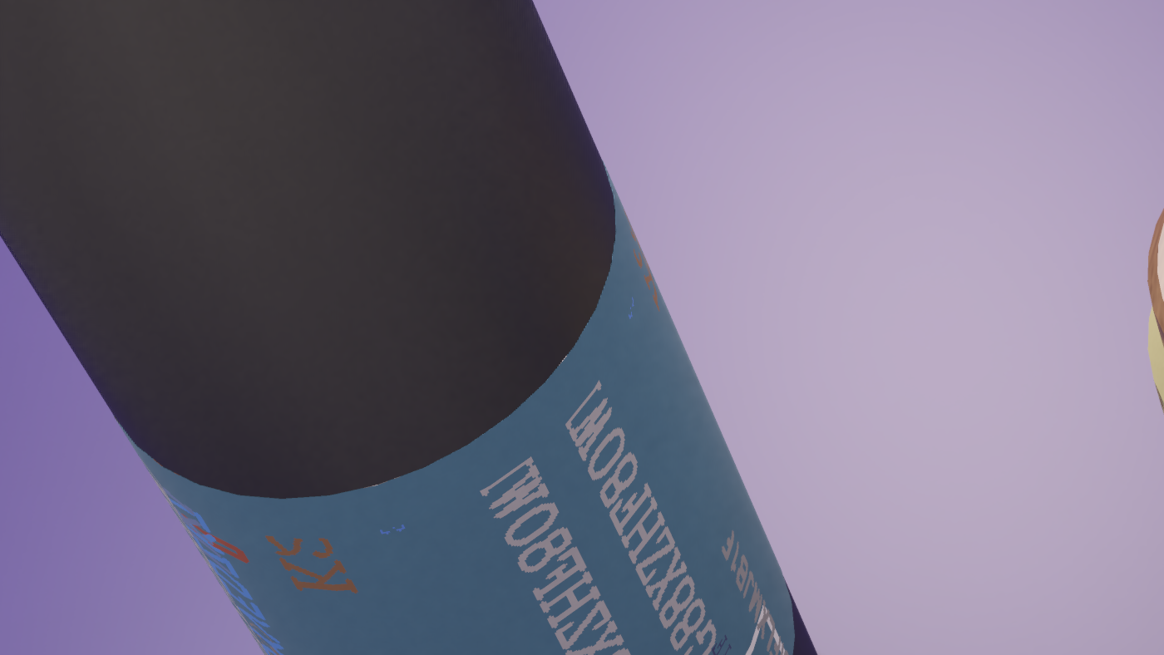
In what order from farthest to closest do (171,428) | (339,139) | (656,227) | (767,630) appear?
(656,227) > (767,630) > (171,428) > (339,139)

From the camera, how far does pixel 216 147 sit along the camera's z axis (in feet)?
1.69

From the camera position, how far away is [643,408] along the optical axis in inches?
23.73

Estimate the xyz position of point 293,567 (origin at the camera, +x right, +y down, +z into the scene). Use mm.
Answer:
(-45, 38, 594)

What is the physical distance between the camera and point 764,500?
74.9cm

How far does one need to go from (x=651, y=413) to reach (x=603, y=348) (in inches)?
0.89

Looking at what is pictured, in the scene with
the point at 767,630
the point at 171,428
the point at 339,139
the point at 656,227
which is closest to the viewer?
the point at 339,139

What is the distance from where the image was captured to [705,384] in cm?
77.2

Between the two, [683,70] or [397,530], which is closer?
[397,530]

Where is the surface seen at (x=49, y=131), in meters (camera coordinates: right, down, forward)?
(-0.074, -0.027, 0.520)

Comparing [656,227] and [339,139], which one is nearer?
[339,139]

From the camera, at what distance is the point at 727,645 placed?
645 mm

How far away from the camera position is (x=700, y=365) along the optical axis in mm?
776

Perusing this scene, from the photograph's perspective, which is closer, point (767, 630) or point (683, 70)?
point (767, 630)

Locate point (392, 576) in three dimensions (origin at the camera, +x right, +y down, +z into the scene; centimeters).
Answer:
(-3.0, 3.9, 59.1)

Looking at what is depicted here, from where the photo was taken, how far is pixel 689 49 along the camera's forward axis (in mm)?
834

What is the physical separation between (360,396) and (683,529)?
0.276 feet

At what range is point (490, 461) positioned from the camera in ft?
1.90

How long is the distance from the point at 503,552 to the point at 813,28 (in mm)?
263

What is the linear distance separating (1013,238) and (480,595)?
0.21 m

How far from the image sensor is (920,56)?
0.81 metres

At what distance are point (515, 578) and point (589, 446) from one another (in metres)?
0.03
